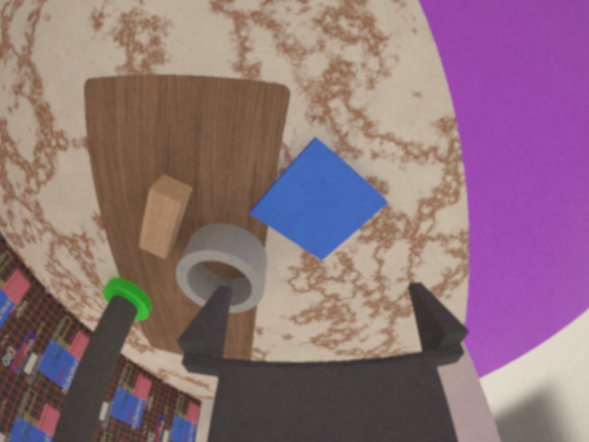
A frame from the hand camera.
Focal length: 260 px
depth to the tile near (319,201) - 26 centimeters.
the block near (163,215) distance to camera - 24 centimeters.
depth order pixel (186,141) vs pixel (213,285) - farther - Pixel (213,285).
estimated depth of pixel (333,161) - 24 centimeters.
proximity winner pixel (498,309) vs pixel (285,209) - Pixel (285,209).
